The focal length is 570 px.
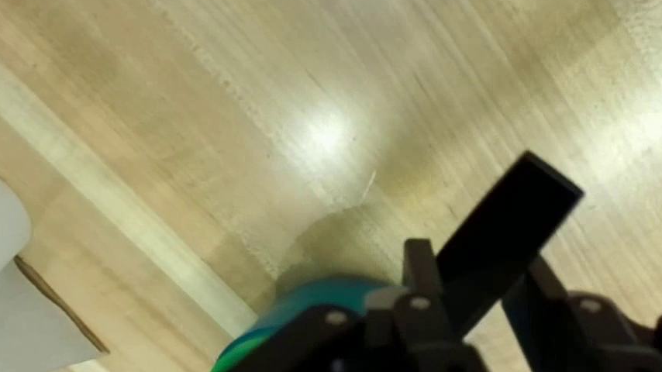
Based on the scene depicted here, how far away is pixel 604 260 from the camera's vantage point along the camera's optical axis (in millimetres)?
222

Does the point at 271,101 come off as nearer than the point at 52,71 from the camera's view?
Yes

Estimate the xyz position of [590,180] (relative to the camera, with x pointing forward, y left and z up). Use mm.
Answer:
(207, -97, 2)

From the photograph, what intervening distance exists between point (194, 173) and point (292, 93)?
0.219 ft

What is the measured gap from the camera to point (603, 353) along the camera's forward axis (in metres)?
0.098

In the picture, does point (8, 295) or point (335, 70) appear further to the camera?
point (8, 295)

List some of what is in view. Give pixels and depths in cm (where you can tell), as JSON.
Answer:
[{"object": "bowl", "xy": [325, 296]}, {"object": "flat black handle", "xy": [525, 199], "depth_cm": 13.8}]

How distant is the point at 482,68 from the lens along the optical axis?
19.9 centimetres

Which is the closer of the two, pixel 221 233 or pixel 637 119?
pixel 637 119

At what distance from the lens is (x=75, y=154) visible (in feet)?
0.920

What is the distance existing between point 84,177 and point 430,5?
0.615 ft

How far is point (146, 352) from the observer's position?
0.346 m

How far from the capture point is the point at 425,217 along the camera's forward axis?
237 millimetres

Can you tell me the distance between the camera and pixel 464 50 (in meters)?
0.198

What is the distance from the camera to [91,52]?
24.7cm

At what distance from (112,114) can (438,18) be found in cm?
15.0

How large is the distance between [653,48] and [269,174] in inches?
6.06

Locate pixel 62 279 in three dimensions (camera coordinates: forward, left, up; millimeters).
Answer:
(333, 153, -54)
